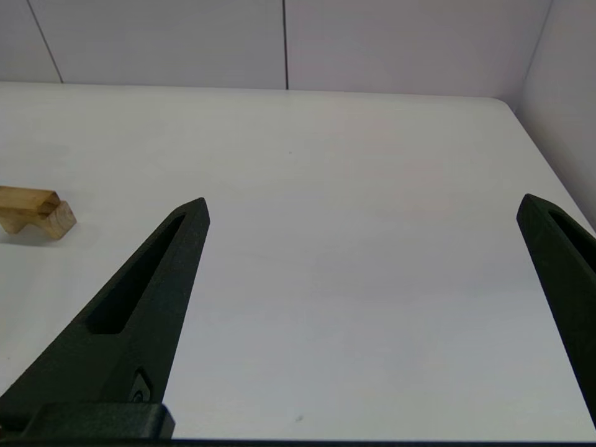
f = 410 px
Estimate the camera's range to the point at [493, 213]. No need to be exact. about 470 millimetres
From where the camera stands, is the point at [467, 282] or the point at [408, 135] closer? the point at [467, 282]
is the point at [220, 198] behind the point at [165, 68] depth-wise no
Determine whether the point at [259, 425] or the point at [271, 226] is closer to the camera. the point at [259, 425]
